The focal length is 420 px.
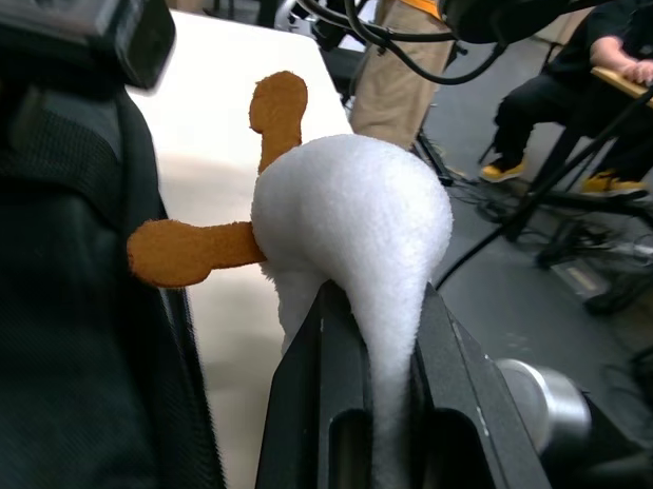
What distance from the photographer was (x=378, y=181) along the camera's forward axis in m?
0.07

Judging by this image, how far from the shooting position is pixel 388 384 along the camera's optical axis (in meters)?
0.06

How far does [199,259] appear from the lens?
0.359 ft

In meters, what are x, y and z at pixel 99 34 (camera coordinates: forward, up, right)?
(0.076, 0.039, -0.042)

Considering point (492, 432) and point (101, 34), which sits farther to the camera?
point (101, 34)

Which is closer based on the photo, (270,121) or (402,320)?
(402,320)

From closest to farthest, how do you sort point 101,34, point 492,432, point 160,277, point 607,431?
1. point 492,432
2. point 101,34
3. point 160,277
4. point 607,431

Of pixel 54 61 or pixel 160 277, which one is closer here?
pixel 54 61

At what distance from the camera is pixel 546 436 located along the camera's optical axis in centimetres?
30.2

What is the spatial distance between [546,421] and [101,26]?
353 millimetres

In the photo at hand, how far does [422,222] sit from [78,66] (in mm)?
71

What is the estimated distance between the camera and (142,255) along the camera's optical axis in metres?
0.10

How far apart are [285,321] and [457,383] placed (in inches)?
2.11

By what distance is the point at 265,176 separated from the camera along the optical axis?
0.10m

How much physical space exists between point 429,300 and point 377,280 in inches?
0.47

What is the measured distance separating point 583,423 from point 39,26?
0.38 metres

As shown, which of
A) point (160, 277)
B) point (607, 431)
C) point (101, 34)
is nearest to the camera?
point (101, 34)

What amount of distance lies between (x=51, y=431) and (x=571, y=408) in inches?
13.17

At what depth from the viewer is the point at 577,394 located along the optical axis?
320 millimetres

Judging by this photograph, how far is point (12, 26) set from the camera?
0.07 metres

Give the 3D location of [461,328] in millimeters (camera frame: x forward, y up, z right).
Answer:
(68, -14, 22)

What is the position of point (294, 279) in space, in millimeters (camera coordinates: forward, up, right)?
(98, -8, -7)

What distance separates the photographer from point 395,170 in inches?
2.82
